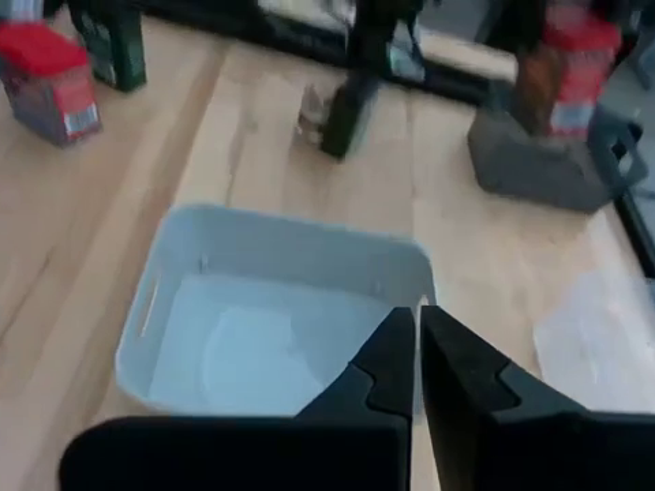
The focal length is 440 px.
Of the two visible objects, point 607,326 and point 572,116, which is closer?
point 572,116

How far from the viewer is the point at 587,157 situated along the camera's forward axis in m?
0.582

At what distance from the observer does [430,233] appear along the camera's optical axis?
0.458m

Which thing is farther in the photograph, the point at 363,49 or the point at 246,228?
the point at 363,49

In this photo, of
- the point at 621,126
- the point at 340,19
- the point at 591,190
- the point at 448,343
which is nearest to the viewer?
the point at 448,343

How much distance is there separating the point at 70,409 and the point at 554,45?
1.323ft

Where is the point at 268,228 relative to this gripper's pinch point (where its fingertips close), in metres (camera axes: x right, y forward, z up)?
(-0.064, 0.223, 0.032)

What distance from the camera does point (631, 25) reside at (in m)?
0.293

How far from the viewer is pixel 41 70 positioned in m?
0.357

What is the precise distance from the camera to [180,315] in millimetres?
346

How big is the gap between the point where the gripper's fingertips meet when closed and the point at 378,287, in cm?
27.3

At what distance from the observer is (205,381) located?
323 mm

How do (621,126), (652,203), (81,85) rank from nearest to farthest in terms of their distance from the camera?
(81,85) < (621,126) < (652,203)

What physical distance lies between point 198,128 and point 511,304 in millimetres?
367

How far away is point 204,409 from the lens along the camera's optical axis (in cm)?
31.2

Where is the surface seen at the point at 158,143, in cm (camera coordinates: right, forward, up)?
(-16.2, 44.5, 9.9)

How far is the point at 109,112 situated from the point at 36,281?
0.638ft

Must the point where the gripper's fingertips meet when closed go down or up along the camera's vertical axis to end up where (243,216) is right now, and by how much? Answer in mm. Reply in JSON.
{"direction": "up", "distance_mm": 40}

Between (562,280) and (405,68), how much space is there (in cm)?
34.7

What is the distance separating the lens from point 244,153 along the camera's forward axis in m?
0.465

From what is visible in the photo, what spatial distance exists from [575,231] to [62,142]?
0.553 m

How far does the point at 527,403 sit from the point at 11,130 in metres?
0.485

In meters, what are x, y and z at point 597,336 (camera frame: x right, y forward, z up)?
(0.278, 0.426, -0.094)

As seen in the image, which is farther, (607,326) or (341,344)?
(607,326)

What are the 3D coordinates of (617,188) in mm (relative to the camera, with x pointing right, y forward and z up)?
(351, 499, 69)

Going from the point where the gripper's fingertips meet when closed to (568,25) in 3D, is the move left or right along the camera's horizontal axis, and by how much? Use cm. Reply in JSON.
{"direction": "right", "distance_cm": 14.4}

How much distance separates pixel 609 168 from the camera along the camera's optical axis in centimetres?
53.5
